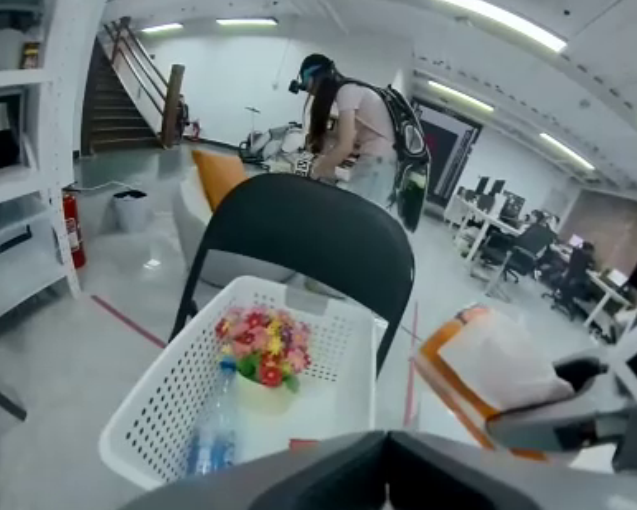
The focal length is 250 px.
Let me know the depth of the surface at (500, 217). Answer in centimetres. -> 273.3 cm
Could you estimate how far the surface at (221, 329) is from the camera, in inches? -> 15.1 in
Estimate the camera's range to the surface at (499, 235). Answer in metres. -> 2.588 m
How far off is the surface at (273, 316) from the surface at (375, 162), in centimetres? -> 107.0 cm
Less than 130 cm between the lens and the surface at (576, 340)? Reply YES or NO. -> NO
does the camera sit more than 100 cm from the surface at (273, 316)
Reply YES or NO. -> NO
